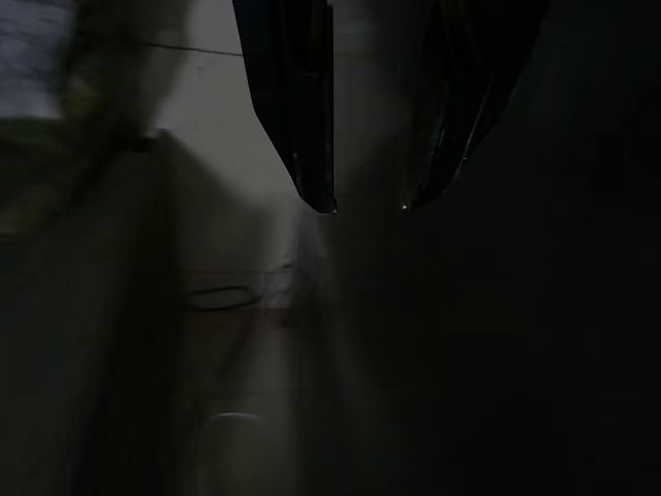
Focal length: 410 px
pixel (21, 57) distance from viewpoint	35.2 cm.
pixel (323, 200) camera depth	10.2 cm.
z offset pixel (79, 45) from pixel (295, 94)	32.0 cm.
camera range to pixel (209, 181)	79.7 cm.
